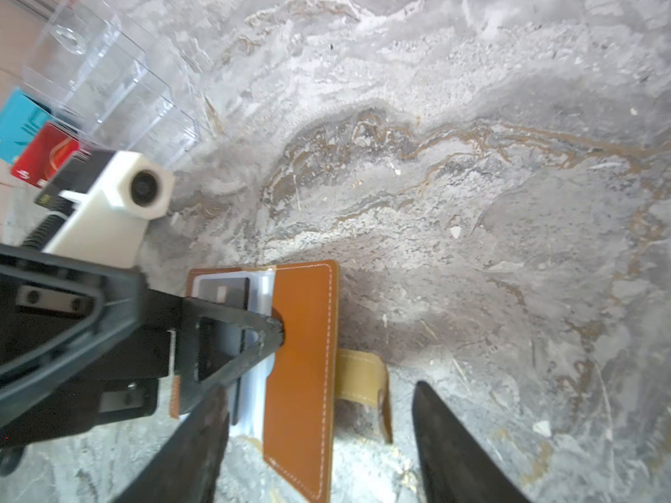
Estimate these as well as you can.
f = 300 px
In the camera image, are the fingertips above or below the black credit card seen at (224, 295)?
below
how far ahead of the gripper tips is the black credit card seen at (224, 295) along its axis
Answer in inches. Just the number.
4.4
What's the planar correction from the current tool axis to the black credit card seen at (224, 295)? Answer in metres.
0.065 left; 0.051 down
